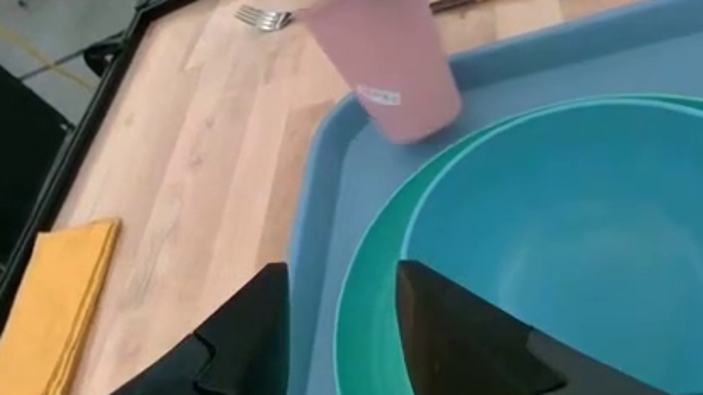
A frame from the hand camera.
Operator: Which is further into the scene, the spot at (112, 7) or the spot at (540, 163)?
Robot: the spot at (112, 7)
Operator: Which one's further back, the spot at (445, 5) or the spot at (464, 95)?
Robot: the spot at (445, 5)
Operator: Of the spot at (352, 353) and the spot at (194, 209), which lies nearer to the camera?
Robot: the spot at (352, 353)
